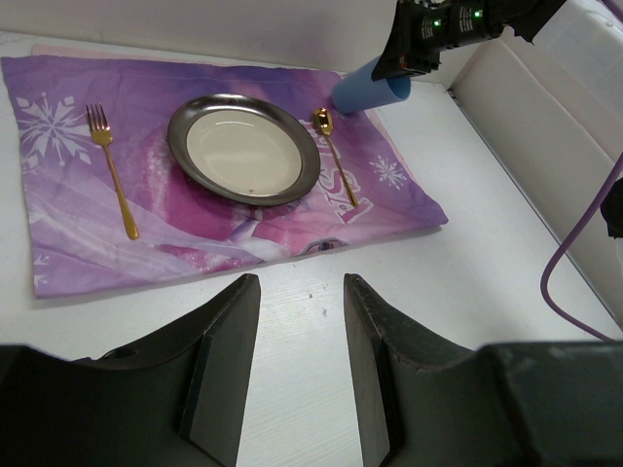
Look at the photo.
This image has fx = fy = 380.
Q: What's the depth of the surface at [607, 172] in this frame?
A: 28.3 inches from the camera.
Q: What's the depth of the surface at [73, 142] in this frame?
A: 18.7 inches from the camera.
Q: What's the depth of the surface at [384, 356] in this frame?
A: 2.8 inches from the camera.
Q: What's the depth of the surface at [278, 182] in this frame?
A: 22.0 inches from the camera.
